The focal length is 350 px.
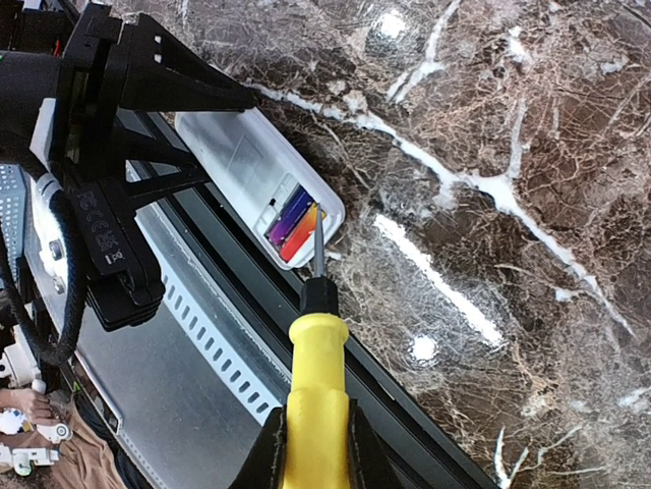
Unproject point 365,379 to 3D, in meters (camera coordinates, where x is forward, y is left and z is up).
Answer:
(0.198, -0.030, -0.081)

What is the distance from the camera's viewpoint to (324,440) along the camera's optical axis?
2.96 inches

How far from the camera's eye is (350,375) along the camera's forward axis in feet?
0.663

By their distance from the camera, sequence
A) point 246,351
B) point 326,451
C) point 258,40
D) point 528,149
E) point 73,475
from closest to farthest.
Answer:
point 326,451 < point 528,149 < point 258,40 < point 246,351 < point 73,475

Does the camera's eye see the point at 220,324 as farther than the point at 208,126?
Yes

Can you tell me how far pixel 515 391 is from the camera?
0.502ft

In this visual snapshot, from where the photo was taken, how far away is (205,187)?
23.6 centimetres

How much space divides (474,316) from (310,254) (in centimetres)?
9.2

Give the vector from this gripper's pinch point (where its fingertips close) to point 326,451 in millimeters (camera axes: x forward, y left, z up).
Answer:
(-20, -2, 3)

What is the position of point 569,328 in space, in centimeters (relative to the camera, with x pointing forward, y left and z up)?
(13.4, -12.2, -4.0)

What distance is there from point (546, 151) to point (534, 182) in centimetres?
1.5

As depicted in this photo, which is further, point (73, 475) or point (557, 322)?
point (73, 475)

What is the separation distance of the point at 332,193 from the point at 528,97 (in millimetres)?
105

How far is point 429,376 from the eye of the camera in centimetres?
17.7

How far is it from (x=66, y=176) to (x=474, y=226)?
0.609 feet

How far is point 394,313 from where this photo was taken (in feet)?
0.591

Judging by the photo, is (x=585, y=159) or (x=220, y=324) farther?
(x=220, y=324)

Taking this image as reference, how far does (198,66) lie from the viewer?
0.159m

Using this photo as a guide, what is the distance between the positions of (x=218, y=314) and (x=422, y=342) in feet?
0.484

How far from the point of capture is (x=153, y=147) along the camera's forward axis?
19.6 centimetres

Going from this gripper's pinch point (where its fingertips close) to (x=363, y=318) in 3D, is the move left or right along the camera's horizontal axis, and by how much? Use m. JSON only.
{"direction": "right", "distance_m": 0.026}

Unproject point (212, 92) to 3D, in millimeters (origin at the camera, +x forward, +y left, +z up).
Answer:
(150, 49, 73)

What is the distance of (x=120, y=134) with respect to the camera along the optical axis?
6.96 inches

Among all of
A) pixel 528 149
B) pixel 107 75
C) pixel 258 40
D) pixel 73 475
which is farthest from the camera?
pixel 73 475

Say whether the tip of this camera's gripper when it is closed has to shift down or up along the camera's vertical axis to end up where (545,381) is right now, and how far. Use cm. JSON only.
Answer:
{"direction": "down", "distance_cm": 1.8}

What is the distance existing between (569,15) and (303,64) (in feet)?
0.463

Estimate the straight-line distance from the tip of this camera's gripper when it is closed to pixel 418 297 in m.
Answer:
0.097
